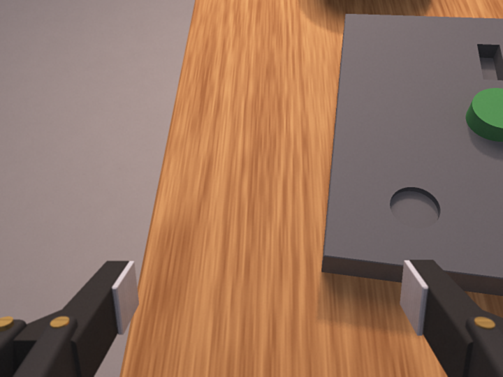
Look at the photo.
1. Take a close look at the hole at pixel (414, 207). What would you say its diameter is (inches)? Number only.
0.9
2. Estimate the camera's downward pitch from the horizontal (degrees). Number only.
56
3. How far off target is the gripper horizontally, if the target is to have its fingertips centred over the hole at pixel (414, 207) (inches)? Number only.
3.5
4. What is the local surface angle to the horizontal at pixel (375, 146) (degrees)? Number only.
0
